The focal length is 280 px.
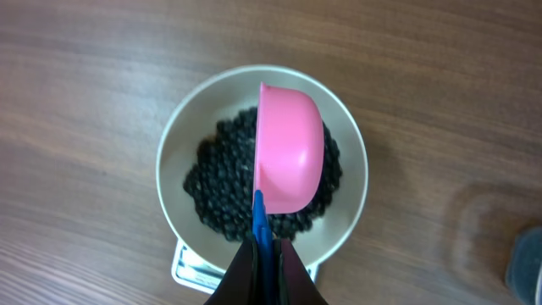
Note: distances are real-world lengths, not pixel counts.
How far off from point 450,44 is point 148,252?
1.393 ft

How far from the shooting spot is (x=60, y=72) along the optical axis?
35.7 cm

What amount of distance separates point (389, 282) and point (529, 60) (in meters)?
0.29

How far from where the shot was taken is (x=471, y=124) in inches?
11.77

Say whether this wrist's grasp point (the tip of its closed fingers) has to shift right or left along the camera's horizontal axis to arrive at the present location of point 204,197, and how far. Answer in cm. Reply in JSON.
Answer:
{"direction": "left", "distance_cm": 5.9}

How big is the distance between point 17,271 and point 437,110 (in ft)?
1.77

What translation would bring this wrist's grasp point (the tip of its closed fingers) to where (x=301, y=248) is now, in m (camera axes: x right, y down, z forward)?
(0.028, 0.048, 0.141)

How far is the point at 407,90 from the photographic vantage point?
30.9 cm

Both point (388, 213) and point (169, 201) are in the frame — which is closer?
point (169, 201)

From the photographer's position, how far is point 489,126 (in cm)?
29.7

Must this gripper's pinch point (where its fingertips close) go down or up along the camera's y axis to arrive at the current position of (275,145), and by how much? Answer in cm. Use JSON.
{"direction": "up", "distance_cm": 3.8}

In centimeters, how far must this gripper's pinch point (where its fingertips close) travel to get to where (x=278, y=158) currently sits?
4.6

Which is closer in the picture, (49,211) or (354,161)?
(354,161)

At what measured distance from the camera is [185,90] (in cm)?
33.7

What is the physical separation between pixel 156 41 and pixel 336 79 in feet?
0.76

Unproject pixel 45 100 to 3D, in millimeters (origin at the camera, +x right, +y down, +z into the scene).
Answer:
(-292, -67, 356)

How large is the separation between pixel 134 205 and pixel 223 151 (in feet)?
0.49

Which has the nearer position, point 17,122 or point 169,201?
point 169,201

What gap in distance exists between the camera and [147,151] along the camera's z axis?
1.100ft

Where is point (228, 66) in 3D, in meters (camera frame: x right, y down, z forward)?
(-0.049, -0.104, 0.333)

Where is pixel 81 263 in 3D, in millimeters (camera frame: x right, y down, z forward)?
(-228, 136, 333)

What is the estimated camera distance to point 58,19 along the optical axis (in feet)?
1.19

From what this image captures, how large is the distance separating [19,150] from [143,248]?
21.3cm

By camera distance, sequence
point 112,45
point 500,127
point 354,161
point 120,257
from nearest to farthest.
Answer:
1. point 354,161
2. point 500,127
3. point 120,257
4. point 112,45

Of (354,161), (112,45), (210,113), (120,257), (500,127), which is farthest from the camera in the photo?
(112,45)

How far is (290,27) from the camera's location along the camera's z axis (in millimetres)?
329

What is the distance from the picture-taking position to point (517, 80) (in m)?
0.30
